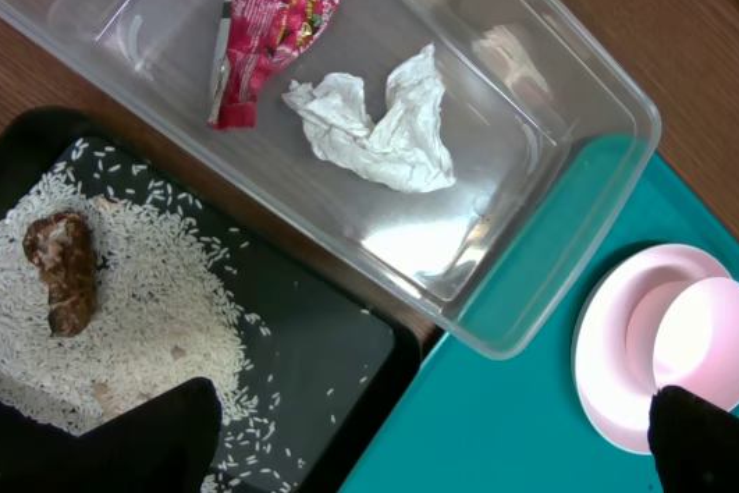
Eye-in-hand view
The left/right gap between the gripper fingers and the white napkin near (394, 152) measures 2.8 centimeters to the left.
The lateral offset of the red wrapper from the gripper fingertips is 10.1 centimeters to the left.
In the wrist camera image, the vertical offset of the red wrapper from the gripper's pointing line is 7.2 centimeters up.
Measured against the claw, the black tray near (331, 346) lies left.
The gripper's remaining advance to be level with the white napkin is 22.4 centimeters.
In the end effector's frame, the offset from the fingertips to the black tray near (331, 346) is 7.7 centimeters to the left, 13.9 centimeters down and 19.1 centimeters forward.
